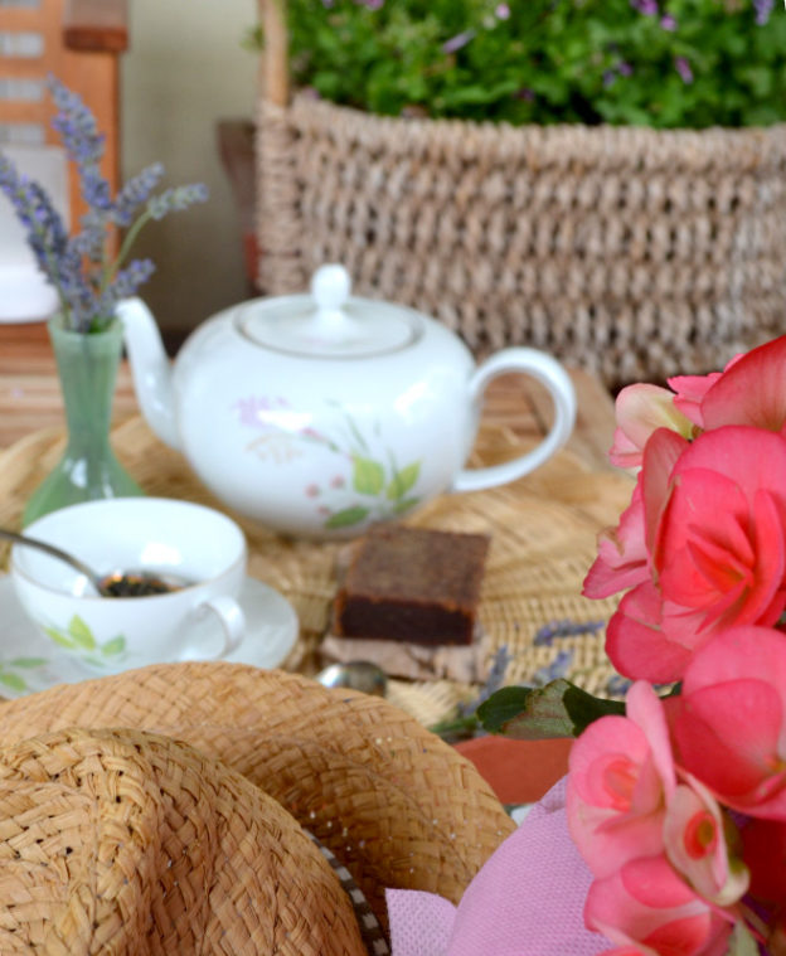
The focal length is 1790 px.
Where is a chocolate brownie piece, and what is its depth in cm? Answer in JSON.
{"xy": [412, 586], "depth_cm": 83.5}
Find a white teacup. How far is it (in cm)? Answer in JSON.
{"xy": [127, 551], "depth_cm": 84.1}
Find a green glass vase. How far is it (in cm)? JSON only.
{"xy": [85, 422], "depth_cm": 90.9}
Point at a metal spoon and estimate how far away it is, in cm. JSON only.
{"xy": [355, 677], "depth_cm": 80.3}
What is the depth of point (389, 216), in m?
1.217
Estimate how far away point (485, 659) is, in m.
0.826
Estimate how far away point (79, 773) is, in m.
0.533
